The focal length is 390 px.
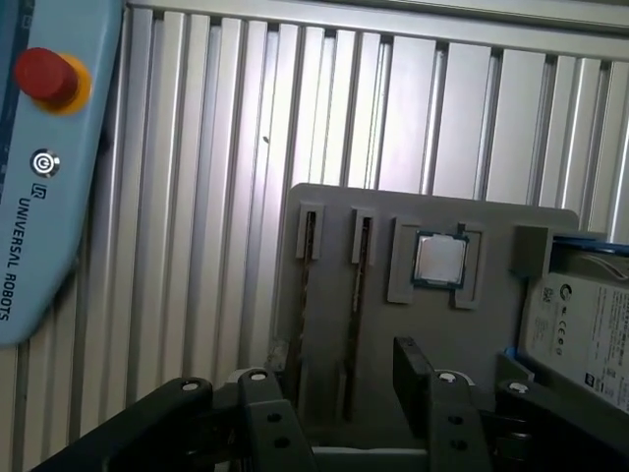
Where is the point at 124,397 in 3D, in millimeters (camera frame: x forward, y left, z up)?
(279, 139, -114)

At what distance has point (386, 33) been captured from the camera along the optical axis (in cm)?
26.8

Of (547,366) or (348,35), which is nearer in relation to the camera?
(547,366)

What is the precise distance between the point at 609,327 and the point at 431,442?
0.17 metres

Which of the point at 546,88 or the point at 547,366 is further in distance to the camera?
the point at 546,88

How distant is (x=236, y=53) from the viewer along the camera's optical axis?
267 millimetres

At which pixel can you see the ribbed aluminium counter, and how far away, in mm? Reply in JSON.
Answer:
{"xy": [197, 148], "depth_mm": 271}

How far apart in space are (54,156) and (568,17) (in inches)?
13.95

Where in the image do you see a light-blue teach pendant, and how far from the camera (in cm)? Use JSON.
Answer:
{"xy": [39, 197], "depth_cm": 23.9}

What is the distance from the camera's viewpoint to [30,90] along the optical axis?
215 millimetres

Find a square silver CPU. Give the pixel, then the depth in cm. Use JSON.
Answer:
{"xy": [438, 259], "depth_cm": 26.1}

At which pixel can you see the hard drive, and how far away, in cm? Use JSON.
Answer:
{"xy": [590, 324], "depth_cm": 21.0}

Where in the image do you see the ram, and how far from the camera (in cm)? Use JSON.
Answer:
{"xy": [360, 294], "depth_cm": 26.9}

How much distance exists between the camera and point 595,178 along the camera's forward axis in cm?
27.9

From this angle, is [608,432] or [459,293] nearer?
[608,432]

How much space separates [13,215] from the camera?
240 millimetres

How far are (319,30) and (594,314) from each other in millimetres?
244

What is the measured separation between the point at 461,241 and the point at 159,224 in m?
0.21

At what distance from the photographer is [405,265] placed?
26.3cm

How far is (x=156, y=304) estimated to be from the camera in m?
0.28

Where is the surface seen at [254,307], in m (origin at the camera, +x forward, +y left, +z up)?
(0.280, 0.044, -0.048)

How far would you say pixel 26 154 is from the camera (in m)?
0.24
